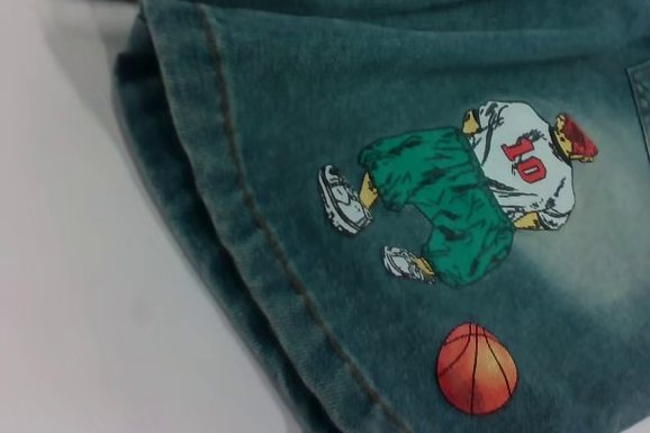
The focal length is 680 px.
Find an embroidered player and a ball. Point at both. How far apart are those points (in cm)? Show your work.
Embroidered player: at (488, 179), depth: about 26.5 cm
Ball: at (476, 368), depth: about 21.6 cm
Gap in the image plane: about 6.0 cm
Depth gap = 26.5 - 21.6 = 4.9 cm
Distance = sqrt(gap in the image plane^2 + depth gap^2) = sqrt(6.0^2 + 4.9^2) = 7.7 cm
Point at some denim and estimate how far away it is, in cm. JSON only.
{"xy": [313, 27], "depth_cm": 21.5}
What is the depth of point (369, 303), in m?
0.204
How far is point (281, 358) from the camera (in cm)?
18.2
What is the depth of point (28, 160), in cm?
16.9
